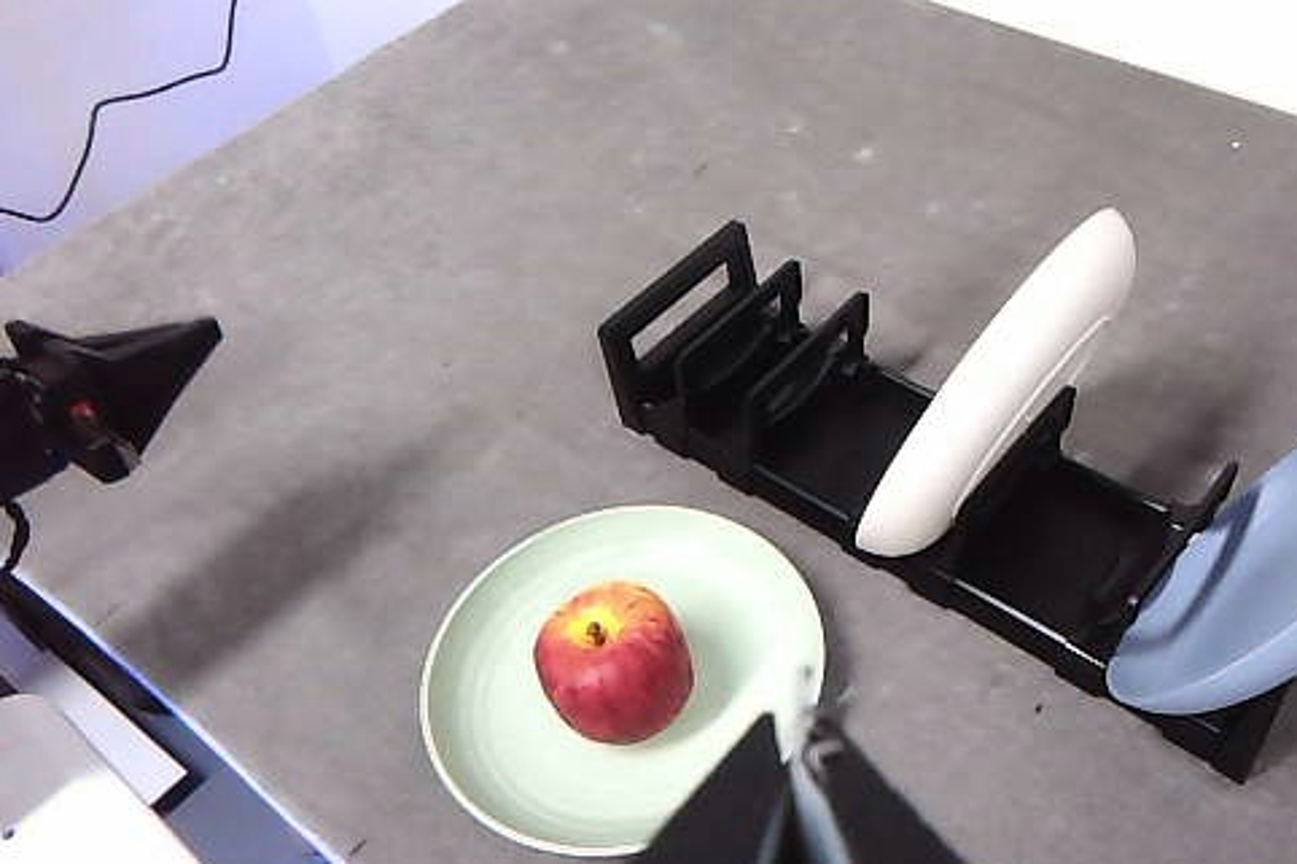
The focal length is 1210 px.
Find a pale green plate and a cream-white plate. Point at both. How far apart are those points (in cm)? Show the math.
Pale green plate: at (493, 679), depth ≈ 61.2 cm
Cream-white plate: at (1005, 383), depth ≈ 49.6 cm
Gap across the image ≈ 27.5 cm
Depth gap = 61.2 - 49.6 = 11.6 cm
Distance = √(gap across the image² + depth gap²) = √(27.5² + 11.6²) = 29.8 cm
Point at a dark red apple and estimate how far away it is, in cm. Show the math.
Pixel: (617, 660)
Edges: (574, 595), (657, 733)
Size in pixels = √((657 - 574)² + (733 - 595)²) = 161 px
Real size ≈ 7.6 cm
Depth = focal length · real size / size in pixels = 1210 · 7.6 / 161 = 57.1 cm
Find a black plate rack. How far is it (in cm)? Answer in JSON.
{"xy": [776, 394], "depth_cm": 65.8}
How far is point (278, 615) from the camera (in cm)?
65.4
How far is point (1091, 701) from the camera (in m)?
0.592
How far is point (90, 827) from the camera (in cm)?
58.1
